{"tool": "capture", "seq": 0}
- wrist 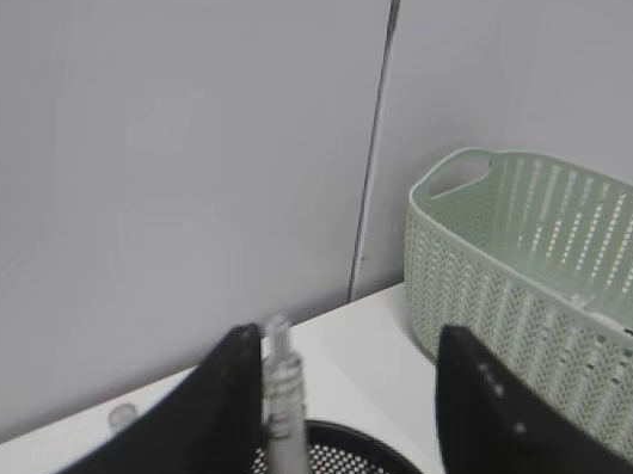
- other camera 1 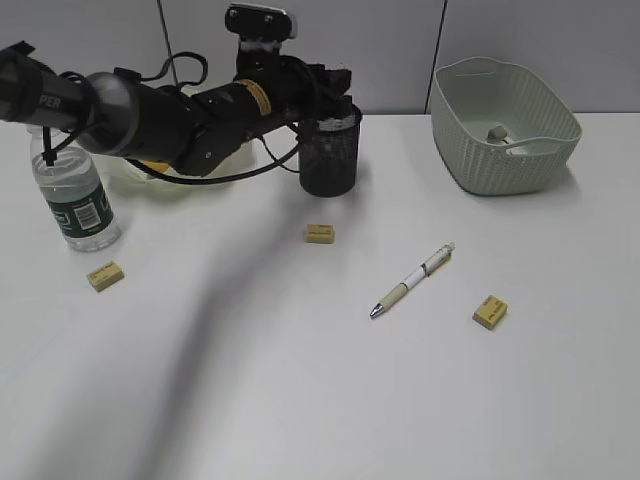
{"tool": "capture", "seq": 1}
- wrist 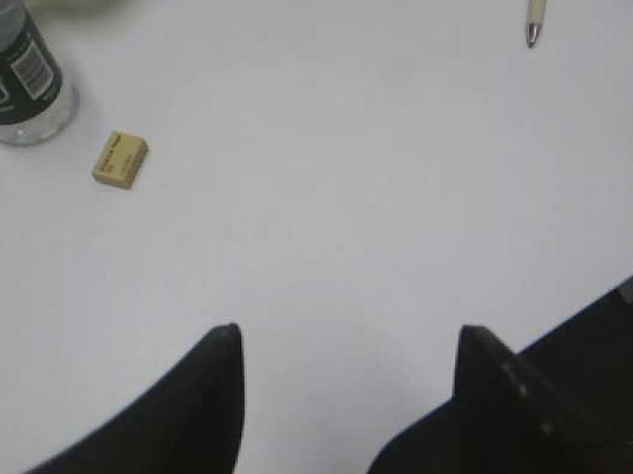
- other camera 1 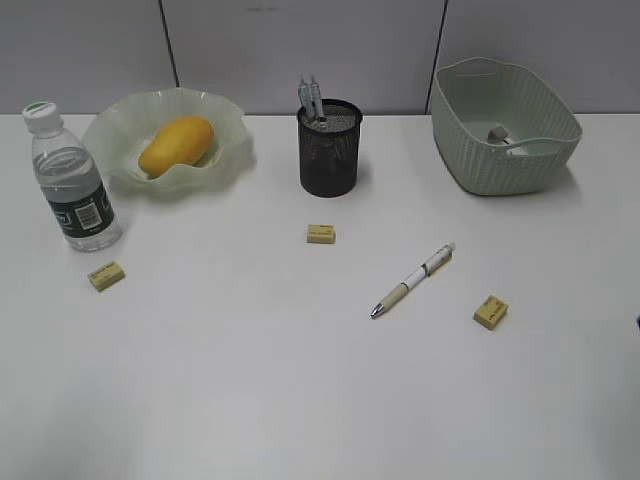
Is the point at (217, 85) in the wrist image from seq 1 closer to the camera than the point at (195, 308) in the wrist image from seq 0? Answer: No
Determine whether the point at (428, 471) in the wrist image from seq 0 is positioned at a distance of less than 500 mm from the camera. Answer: Yes
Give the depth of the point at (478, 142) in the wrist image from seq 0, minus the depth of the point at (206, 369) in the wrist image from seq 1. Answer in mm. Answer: 288 mm
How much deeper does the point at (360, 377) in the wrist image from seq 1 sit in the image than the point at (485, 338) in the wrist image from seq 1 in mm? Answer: Around 209 mm
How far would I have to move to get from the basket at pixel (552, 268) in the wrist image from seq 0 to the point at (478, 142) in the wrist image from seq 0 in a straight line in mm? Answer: Around 101 mm
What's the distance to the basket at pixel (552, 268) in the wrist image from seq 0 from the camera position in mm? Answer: Around 403 mm
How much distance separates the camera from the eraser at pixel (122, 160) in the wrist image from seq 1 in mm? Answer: Around 362 mm
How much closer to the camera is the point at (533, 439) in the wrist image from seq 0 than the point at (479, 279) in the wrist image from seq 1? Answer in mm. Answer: 266 mm
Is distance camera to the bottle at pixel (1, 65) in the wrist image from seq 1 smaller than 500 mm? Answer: Yes
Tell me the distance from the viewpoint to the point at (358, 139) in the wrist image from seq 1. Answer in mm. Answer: Around 385 mm
